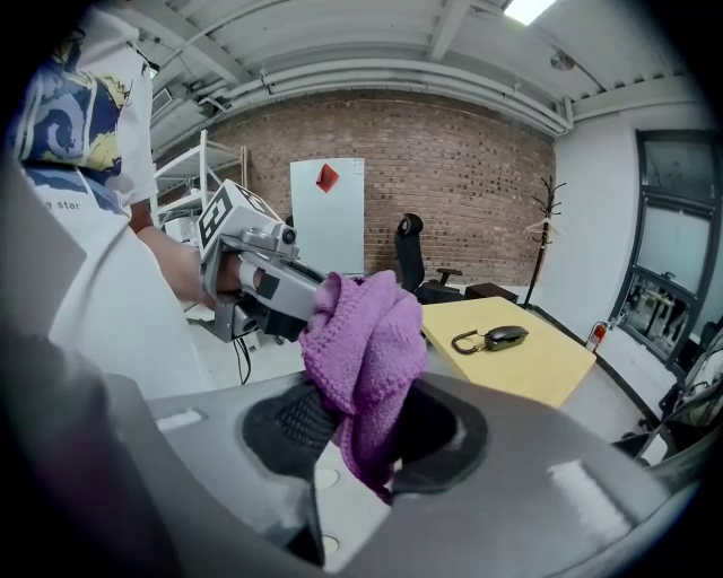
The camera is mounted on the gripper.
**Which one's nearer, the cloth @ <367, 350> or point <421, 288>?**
The cloth @ <367, 350>

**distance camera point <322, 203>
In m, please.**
Approx. 1.09 m

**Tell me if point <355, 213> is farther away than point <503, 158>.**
No

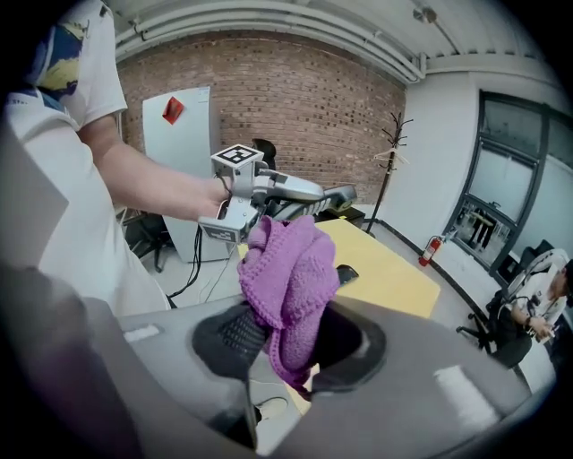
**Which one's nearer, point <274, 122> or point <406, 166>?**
Point <274, 122>

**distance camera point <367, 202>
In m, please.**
Approx. 2.14 m

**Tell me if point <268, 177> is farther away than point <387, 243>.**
No

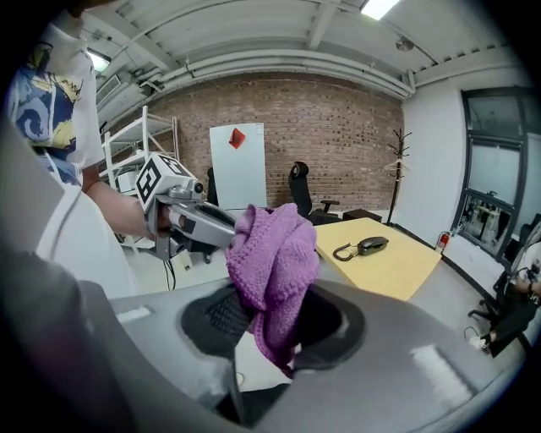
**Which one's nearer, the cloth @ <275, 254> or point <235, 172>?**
The cloth @ <275, 254>

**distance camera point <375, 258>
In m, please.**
Approx. 0.46 m

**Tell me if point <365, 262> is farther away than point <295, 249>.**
Yes

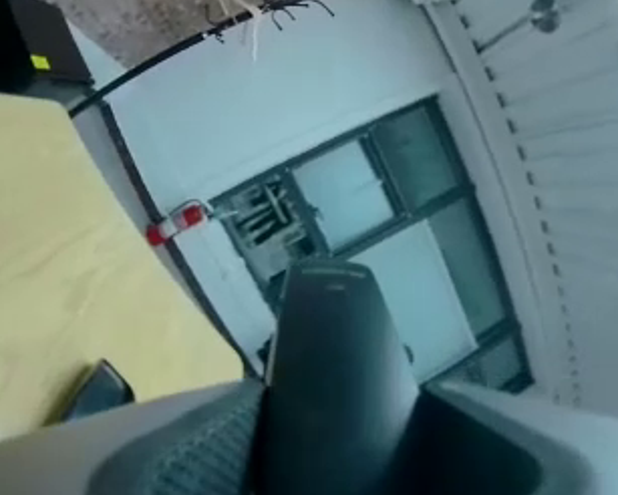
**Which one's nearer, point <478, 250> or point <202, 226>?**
Point <202, 226>

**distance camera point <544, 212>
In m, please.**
Approx. 2.14 m

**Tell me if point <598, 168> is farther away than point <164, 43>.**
No

